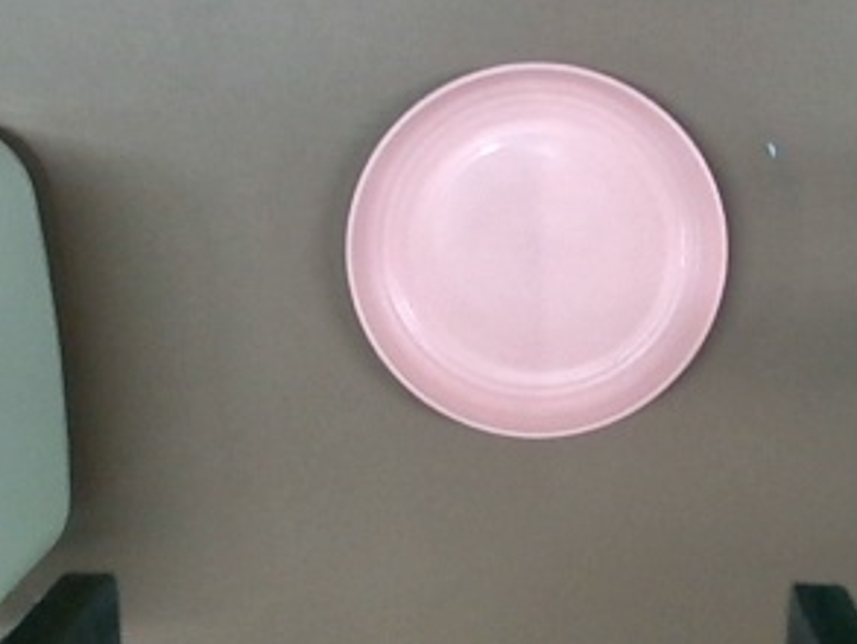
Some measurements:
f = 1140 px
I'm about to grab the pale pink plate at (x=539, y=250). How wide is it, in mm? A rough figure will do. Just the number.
204

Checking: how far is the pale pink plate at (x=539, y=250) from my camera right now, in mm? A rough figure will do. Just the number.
615

